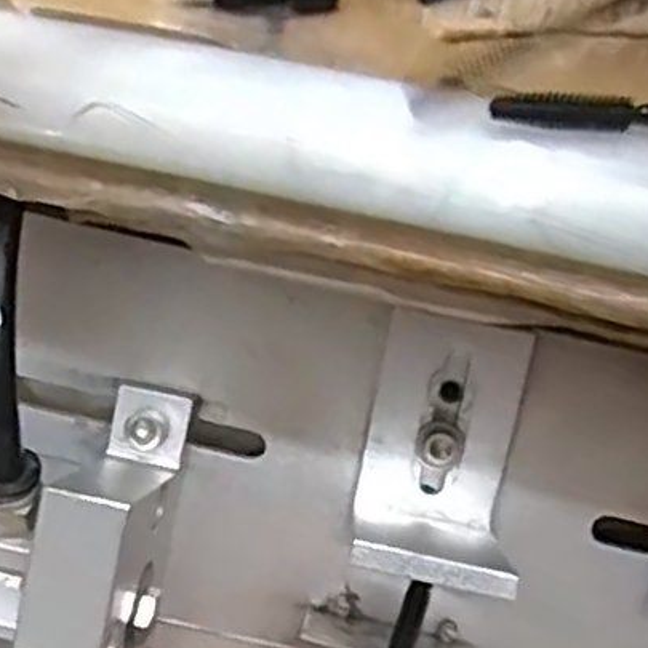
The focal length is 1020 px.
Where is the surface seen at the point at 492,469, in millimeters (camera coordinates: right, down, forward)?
(45, 39, 273)

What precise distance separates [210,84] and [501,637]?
0.169m

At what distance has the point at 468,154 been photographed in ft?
0.624

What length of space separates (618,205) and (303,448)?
4.82 inches

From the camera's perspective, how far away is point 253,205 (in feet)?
0.671

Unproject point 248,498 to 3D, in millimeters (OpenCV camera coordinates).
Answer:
(-21, 49, 283)

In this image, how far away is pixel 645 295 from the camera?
0.645ft

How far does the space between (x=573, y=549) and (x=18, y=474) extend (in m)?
0.150

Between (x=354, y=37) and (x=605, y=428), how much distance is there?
0.417 ft

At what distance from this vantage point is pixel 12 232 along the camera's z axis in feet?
0.715

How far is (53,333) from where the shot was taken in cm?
28.9

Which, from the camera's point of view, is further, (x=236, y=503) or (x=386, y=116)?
(x=236, y=503)

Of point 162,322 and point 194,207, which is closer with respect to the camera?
point 194,207

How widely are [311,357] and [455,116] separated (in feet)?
0.369

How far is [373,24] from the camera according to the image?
217 millimetres

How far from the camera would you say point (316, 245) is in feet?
0.669

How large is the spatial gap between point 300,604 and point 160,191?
129 mm

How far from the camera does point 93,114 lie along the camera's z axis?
197mm

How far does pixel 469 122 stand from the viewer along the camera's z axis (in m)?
0.190

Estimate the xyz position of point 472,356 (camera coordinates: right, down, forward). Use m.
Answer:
(0.039, 0.009, 0.271)

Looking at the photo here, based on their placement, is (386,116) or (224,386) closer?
(386,116)
